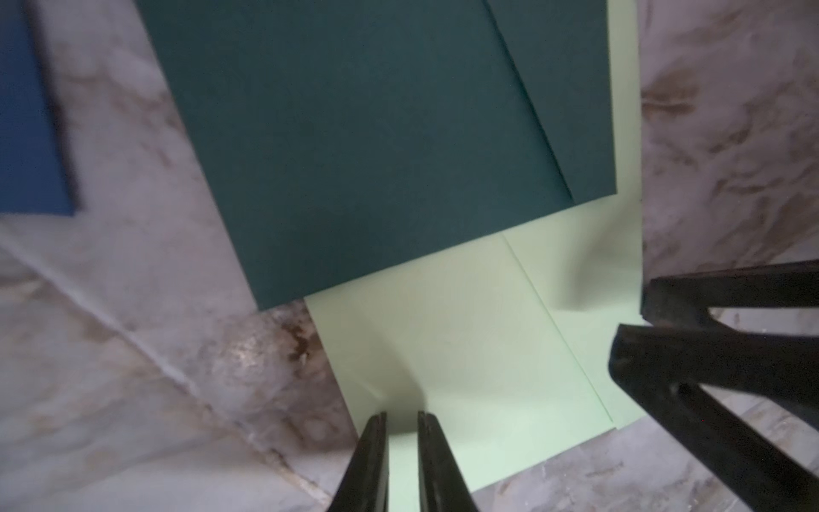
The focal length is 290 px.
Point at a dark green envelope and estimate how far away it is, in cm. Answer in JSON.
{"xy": [368, 125], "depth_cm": 7.4}
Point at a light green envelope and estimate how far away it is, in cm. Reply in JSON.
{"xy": [473, 335], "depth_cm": 9.4}
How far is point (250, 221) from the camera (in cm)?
7.4
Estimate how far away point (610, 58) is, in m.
0.083
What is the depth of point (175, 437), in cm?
8.5
